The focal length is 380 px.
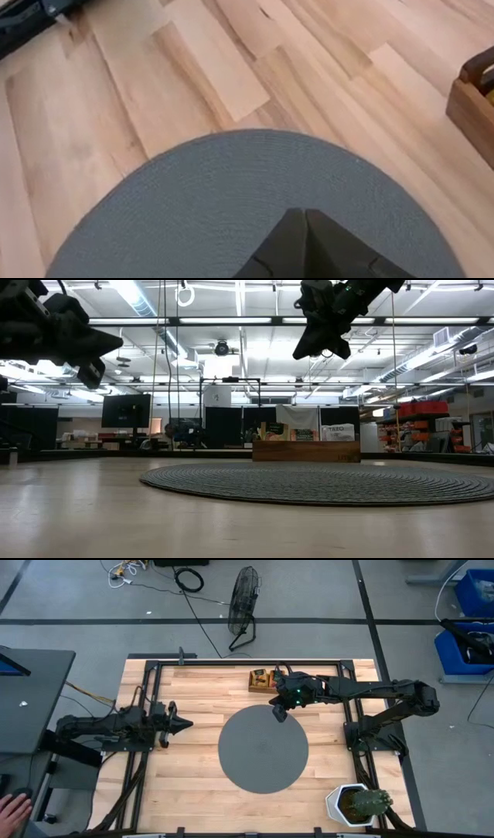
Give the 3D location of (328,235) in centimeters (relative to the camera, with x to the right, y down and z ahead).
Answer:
(1.8, 2.2, 8.3)

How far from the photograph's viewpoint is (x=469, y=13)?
33.8 centimetres

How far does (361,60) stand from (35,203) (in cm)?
36.4

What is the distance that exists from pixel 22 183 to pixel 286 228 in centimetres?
42.6

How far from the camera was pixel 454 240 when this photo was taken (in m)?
0.260

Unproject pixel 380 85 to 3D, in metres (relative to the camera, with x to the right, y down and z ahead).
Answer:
(0.120, -0.048, 0.336)

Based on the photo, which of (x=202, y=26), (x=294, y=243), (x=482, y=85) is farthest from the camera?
(x=202, y=26)

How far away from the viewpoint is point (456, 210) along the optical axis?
0.269 m

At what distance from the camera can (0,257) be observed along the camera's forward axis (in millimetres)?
392

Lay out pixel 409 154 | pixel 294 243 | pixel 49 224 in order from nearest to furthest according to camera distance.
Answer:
pixel 294 243 → pixel 409 154 → pixel 49 224

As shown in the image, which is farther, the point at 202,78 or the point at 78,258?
the point at 202,78

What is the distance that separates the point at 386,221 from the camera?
0.919ft

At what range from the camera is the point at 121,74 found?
0.454 m

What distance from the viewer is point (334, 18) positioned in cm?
38.7

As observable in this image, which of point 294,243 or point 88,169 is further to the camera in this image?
point 88,169

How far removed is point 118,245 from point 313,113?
0.707ft

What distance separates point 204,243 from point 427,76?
9.51 inches

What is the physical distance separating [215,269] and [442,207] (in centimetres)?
18.5

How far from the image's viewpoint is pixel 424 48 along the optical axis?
1.108ft

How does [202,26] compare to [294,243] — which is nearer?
[294,243]

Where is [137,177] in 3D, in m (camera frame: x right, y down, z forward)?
(-0.107, 0.038, 0.377)

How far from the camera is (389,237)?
0.901 feet

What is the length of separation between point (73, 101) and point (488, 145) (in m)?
0.430
